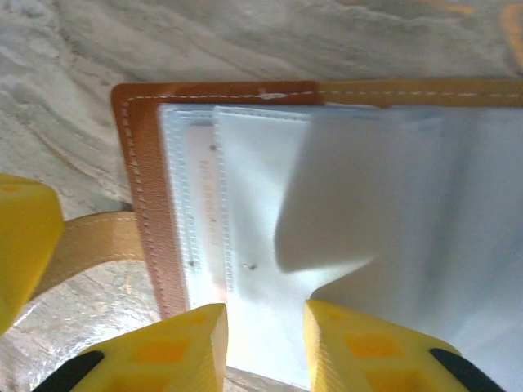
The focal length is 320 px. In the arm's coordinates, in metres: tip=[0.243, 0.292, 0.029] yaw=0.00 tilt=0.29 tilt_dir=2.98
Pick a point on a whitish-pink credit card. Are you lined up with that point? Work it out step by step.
Whitish-pink credit card: pixel (202, 205)
Spot straight below the gripper: (272, 299)
Gap right in the image ≈ -0.021 m
Gap up in the image ≈ 0.030 m
Image right, in the arm's axes = (cos(yaw), sin(yaw)) = (cos(0.00), sin(0.00)) = (1.000, 0.000)
Image up, in the arm's axes = (-sin(yaw), cos(yaw)) = (0.000, 1.000)
Move = gap right × image right + gap up × image up = -0.021 × (1.000, 0.000) + 0.030 × (0.000, 1.000) = (-0.021, 0.030) m
Goal = tip + move = (0.243, 0.292) + (-0.021, 0.030) = (0.222, 0.322) m
Distance to move = √((-0.021)² + 0.030²) = 0.037 m
Lined up (within 0.02 m)? 0.037 ≥ 0.02, so no
